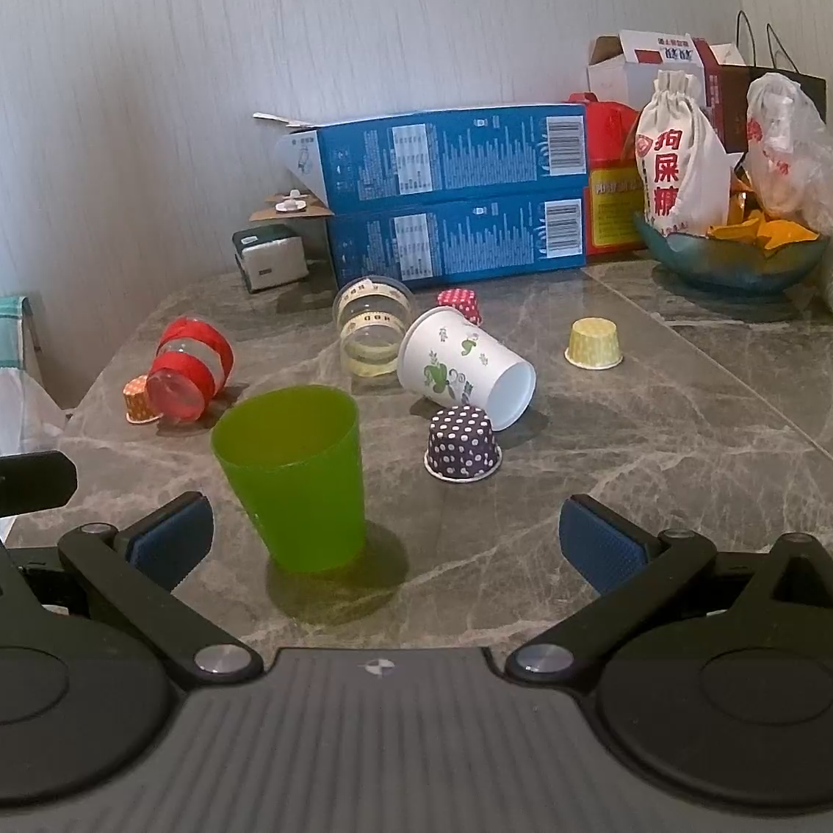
The overall length of the green cup located at <285, 446> works out to 9.8 centimetres.
The green cup located at <285, 446> has a width of 6.3 centimetres.
Measured from the camera, the closer of the white paper cup located at <449, 360> and the red-banded jar located at <192, 366> is the white paper cup.
The range from the camera to the green cup located at <285, 446> is 28.5 centimetres.
The red-banded jar located at <192, 366> lies at a distance from the green cup located at <285, 446> of about 17.5 centimetres.
